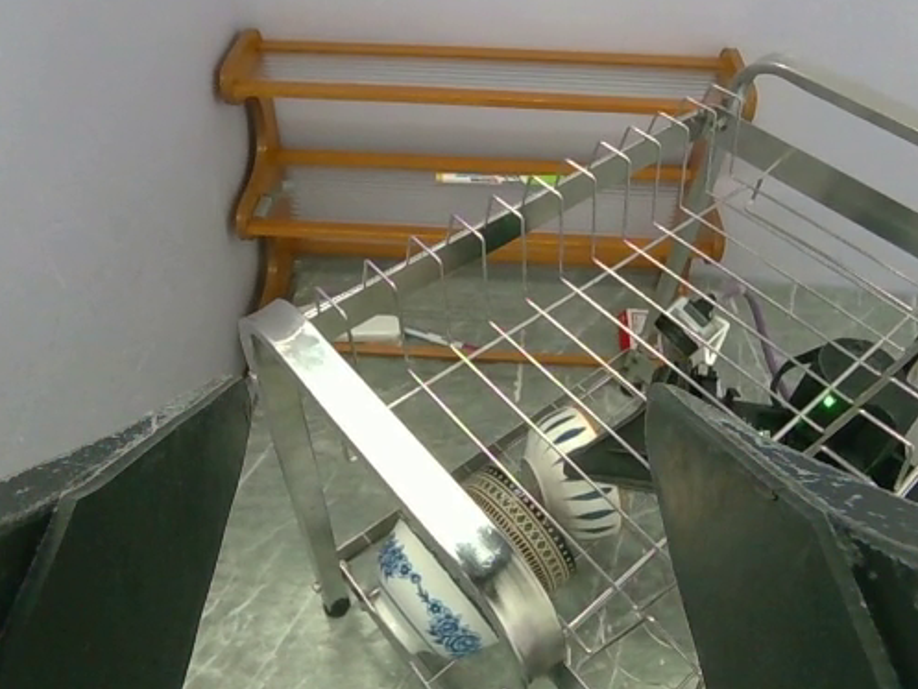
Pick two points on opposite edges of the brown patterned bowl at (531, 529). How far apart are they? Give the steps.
Physical span ≈ 11.0 cm
Opposite edges: (480, 470), (566, 578)
Span in pixels = √((566 - 480)² + (578 - 470)²) = 138 px
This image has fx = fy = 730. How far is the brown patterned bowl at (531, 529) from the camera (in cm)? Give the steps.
Distance = focal length × physical span / span in pixels = 730 × 11.0 / 138 = 58.2 cm
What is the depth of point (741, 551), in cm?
10.2
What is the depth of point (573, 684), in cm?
26.6
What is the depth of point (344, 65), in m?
0.750
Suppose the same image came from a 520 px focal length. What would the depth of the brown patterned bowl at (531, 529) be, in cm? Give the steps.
Distance = focal length × physical span / span in pixels = 520 × 11.0 / 138 = 41.4 cm
